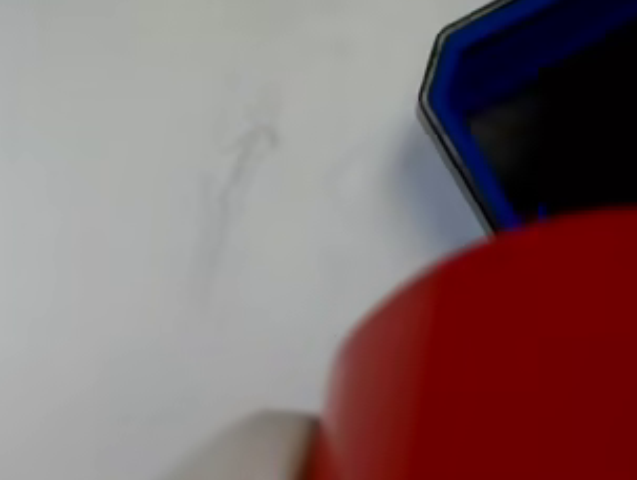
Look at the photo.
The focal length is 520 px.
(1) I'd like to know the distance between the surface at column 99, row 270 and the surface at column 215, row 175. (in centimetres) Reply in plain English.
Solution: I get 5.2 cm.
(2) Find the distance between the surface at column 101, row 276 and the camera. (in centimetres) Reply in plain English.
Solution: I'd estimate 19.3 cm.
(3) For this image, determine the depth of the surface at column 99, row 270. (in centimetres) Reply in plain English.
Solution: Its depth is about 19.3 cm.
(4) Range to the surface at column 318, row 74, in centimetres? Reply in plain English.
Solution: I'd estimate 19.5 cm.
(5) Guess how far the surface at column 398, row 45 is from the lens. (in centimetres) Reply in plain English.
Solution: Its depth is about 19.3 cm.
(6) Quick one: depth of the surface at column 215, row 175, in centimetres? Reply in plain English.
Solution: Maybe 19.4 cm.
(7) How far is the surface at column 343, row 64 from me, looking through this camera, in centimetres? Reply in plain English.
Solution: It's about 19.4 cm away.
